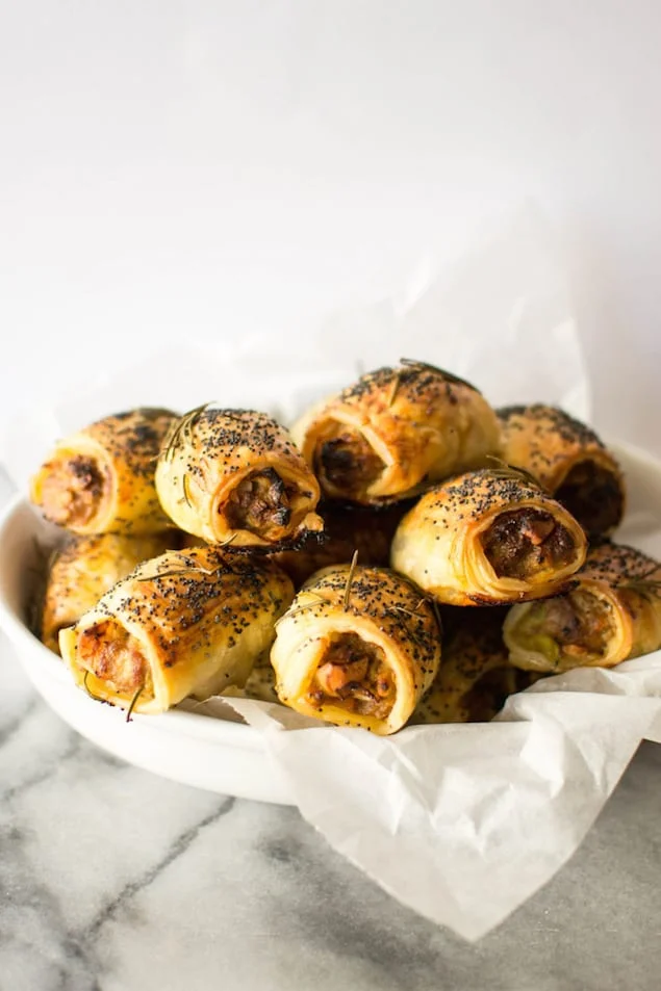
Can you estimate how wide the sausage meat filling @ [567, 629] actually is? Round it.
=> 1 inch
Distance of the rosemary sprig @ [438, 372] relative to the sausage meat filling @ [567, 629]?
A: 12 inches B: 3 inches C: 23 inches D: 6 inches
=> B
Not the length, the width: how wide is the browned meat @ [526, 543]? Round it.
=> 1 inch
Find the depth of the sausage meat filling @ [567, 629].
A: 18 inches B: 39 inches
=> A
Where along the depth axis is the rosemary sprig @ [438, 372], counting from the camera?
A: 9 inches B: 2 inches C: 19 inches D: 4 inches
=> C
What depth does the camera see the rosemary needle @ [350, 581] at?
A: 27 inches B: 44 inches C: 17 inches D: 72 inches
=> C
